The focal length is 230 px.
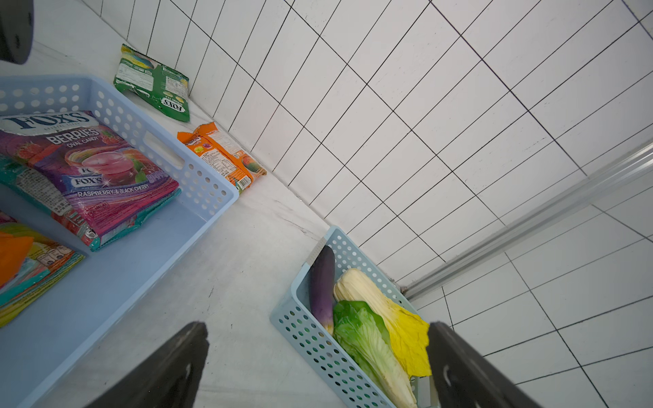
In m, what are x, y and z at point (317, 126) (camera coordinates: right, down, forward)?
(0.000, -0.178, 0.558)

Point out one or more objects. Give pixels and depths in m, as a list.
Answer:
- orange bag (221, 156): 0.476 m
- green bag (153, 83): 0.492 m

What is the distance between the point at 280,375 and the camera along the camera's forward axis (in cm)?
31.4

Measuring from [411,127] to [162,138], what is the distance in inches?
18.46

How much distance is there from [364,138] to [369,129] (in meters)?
0.022

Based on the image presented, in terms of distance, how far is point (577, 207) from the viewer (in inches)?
17.78

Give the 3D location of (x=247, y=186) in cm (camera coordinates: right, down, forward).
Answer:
(-14.7, -3.4, 48.4)

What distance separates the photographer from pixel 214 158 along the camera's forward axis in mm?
459

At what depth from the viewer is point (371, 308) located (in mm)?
402

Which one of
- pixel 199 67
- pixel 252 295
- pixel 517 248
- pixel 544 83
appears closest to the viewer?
pixel 252 295

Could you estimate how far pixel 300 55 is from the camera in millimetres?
501

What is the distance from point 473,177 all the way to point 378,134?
0.749ft

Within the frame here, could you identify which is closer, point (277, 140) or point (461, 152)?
point (461, 152)

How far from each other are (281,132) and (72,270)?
1.487 feet

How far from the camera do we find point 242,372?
0.289m

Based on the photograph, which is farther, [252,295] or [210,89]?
[210,89]

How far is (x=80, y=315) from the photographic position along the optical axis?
0.229 metres

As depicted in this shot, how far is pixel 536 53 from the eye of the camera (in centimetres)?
39.3
